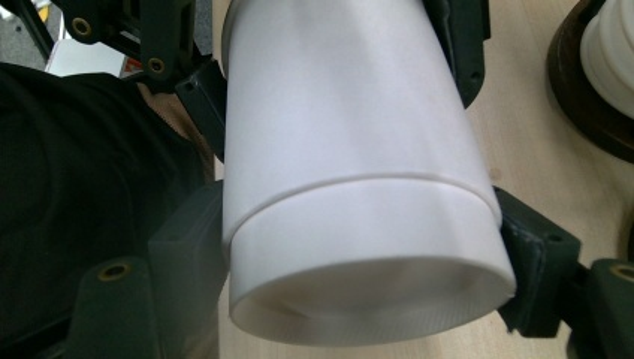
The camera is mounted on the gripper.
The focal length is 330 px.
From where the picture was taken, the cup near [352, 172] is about 5.5 cm away.
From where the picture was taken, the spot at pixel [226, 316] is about 17.0 cm away.
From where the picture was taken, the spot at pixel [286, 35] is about 7.1 cm away.
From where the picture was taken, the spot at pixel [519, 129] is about 16.7 cm away.
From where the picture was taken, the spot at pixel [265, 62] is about 7.2 cm away.
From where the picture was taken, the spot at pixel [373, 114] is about 6.0 cm away.
